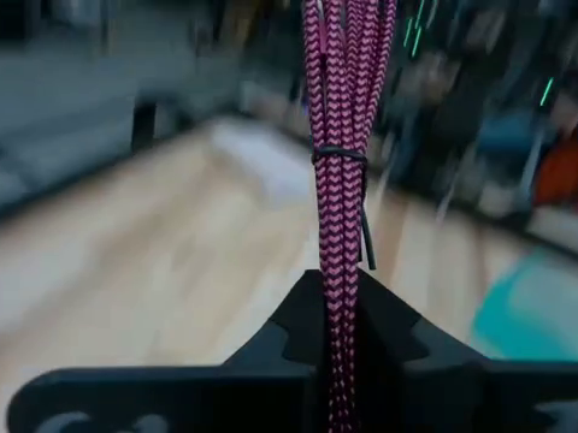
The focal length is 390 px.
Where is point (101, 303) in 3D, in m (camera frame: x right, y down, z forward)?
(-0.154, 0.072, 0.320)

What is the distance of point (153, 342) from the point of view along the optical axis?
1.001 feet

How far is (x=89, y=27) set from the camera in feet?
12.33

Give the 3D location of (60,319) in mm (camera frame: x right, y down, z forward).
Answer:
(-175, 79, 298)

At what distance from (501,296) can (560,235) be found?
0.39m

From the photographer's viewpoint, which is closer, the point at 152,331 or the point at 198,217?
the point at 152,331

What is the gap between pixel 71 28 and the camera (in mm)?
3662

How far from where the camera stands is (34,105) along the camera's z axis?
7.729ft

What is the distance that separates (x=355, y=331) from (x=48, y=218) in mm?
394

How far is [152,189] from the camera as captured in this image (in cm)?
47.3

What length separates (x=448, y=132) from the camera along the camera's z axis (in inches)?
24.55

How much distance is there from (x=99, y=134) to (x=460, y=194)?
217.2 cm

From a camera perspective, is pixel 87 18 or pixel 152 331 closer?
pixel 152 331

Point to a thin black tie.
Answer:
(340,153)

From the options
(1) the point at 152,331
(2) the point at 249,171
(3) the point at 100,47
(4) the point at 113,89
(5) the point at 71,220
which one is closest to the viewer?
(1) the point at 152,331

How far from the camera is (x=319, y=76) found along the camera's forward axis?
0.09 m

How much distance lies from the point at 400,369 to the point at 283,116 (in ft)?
2.47

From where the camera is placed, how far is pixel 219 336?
1.071ft
